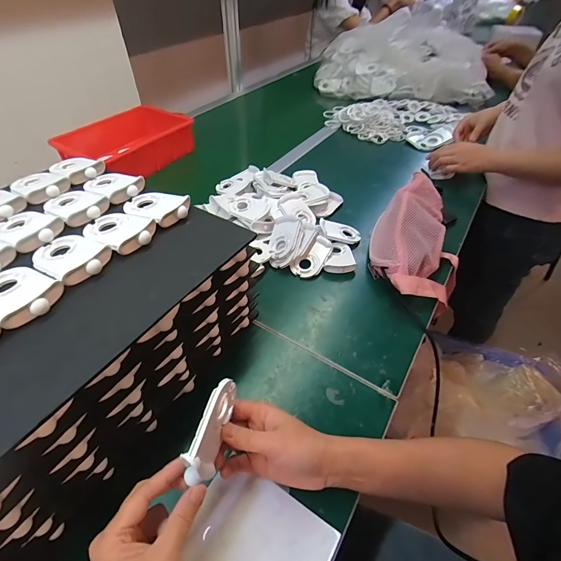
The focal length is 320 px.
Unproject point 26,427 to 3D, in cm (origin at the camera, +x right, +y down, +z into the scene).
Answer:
(-18.3, 10.5, 22.5)

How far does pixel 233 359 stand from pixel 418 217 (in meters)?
0.391

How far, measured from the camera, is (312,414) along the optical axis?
403 mm

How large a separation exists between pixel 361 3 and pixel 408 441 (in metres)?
2.168

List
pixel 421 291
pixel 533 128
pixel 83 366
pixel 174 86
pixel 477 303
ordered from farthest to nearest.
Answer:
pixel 174 86 → pixel 477 303 → pixel 533 128 → pixel 421 291 → pixel 83 366

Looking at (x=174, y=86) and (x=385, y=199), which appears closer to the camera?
(x=385, y=199)

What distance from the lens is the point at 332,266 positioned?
567mm

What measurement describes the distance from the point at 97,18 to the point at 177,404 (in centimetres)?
127.7

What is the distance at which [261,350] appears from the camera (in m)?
0.468

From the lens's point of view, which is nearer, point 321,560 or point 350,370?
point 321,560

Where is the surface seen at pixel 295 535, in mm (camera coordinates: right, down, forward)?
(14, 252, 315)

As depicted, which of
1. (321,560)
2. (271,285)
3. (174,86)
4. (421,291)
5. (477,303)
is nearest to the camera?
(321,560)

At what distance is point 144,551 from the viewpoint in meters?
0.236

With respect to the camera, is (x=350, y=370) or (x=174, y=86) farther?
(x=174, y=86)

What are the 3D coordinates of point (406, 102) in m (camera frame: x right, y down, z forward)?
(0.423, -0.599, 1.107)

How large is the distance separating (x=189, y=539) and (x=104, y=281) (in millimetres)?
276

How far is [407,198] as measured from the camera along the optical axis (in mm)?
588

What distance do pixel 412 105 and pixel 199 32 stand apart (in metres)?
0.760

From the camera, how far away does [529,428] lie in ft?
2.903

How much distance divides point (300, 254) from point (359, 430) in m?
0.298

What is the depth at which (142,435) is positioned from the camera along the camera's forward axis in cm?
36.0

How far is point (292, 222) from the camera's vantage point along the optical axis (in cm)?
58.9

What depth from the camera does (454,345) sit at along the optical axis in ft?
3.710
